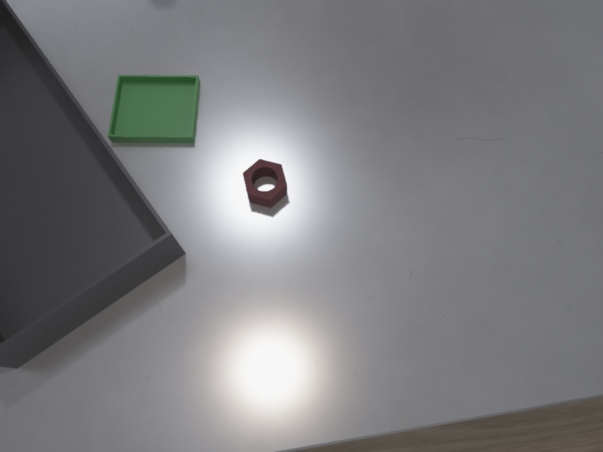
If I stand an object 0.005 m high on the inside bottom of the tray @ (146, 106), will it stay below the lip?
yes

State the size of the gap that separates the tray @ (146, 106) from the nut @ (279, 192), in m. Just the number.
0.068

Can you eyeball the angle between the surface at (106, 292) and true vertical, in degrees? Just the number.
0

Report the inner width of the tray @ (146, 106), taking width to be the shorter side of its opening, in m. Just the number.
0.069

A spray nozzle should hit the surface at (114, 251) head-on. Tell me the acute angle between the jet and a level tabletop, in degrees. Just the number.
90

